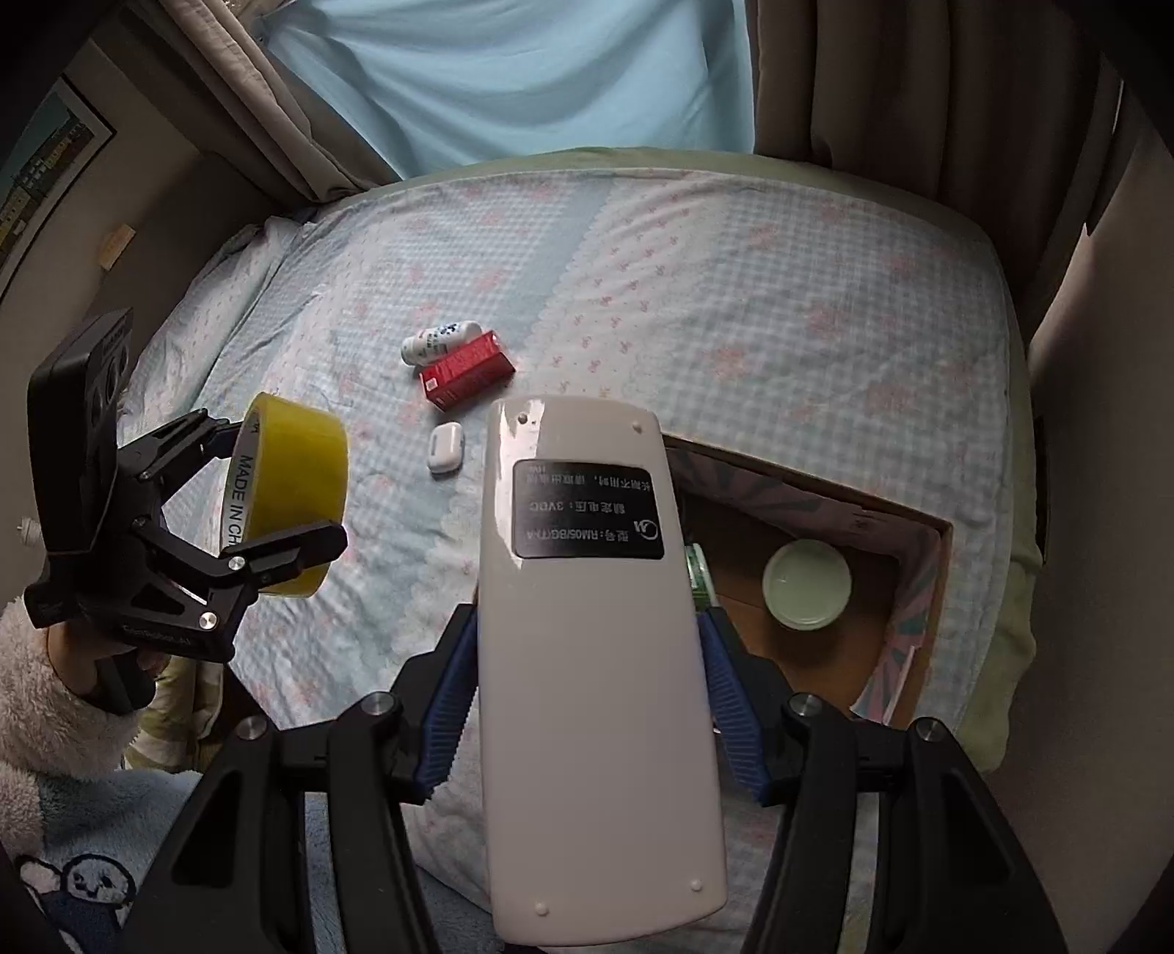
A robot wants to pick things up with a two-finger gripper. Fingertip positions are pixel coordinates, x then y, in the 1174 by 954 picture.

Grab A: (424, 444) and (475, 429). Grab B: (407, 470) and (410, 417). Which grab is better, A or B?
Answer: A

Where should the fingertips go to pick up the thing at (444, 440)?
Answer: [[425, 469], [470, 455]]

